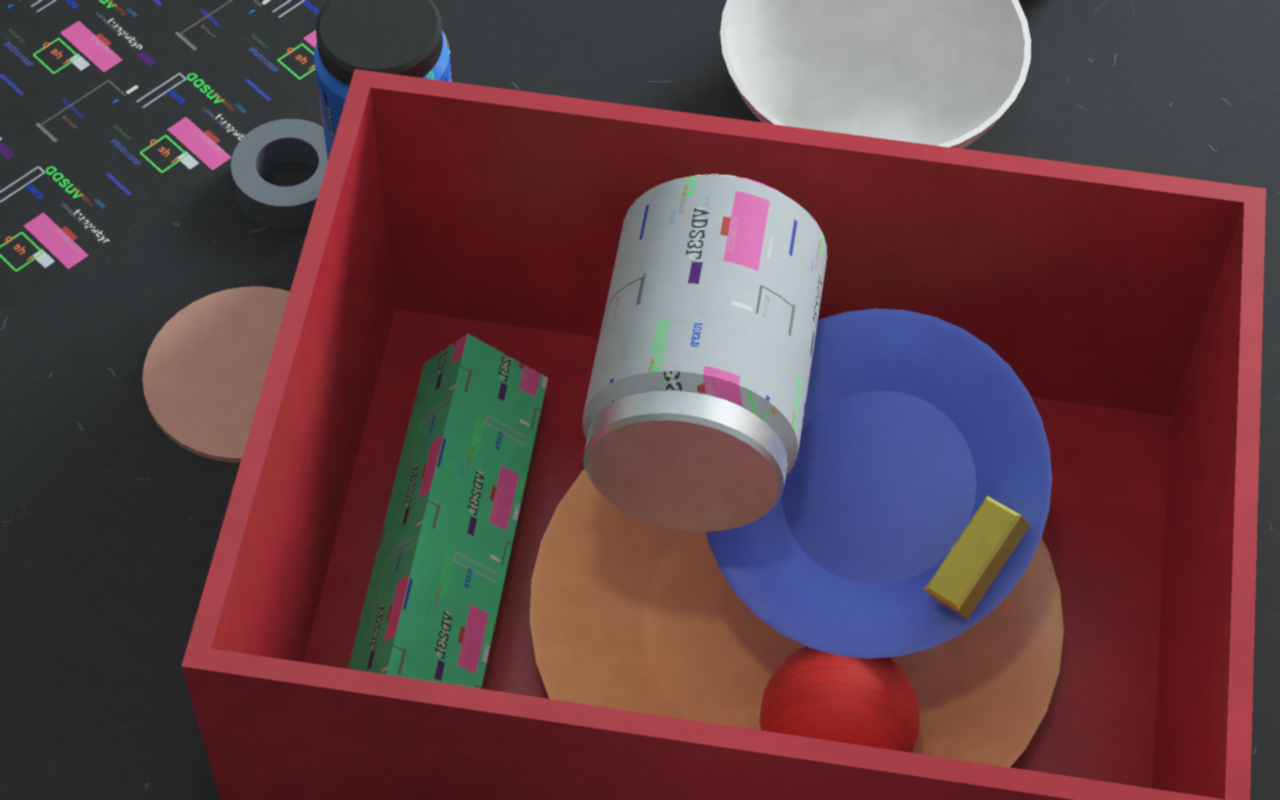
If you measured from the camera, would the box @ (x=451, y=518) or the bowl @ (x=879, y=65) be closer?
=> box
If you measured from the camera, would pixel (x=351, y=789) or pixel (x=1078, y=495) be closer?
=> pixel (x=351, y=789)
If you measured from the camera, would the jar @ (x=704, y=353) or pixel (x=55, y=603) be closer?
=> jar @ (x=704, y=353)
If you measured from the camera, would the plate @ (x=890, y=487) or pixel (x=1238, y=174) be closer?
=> plate @ (x=890, y=487)
